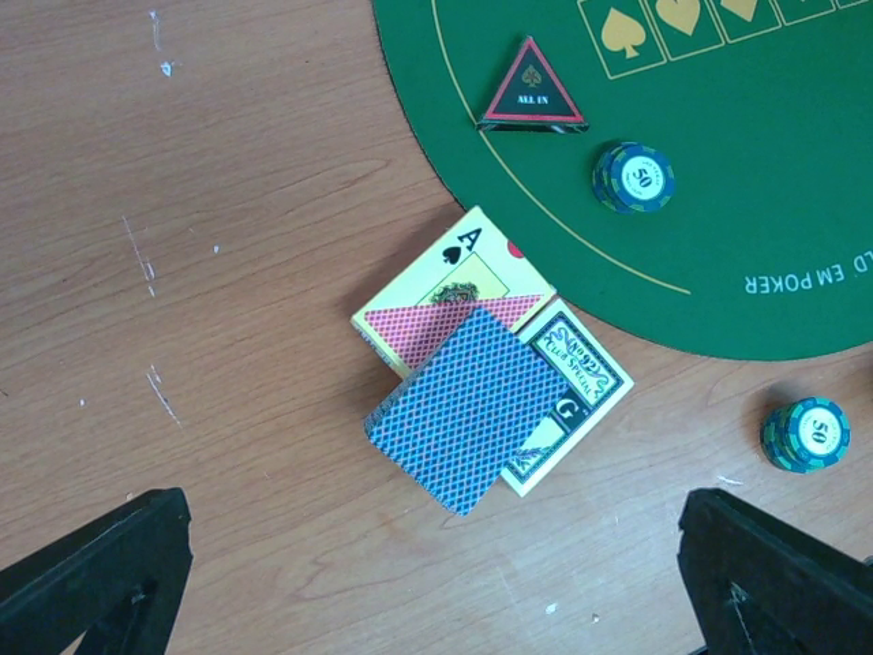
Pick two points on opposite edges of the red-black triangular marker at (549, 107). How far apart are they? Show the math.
Physical size ≈ 5.7 cm
Endpoints: (502, 81), (586, 127)
Apparent size = sqrt((586 - 502)^2 + (127 - 81)^2) = 96 px
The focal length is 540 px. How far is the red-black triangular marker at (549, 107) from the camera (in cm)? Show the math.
Distance = focal length * physical size / apparent size = 540 * 5.7 / 96 = 32.1 cm
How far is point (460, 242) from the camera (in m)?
0.286
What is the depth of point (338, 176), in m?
0.302
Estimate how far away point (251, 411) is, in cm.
28.2
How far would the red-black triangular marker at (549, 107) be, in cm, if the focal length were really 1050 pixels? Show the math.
Distance = focal length * physical size / apparent size = 1050 * 5.7 / 96 = 62.3 cm
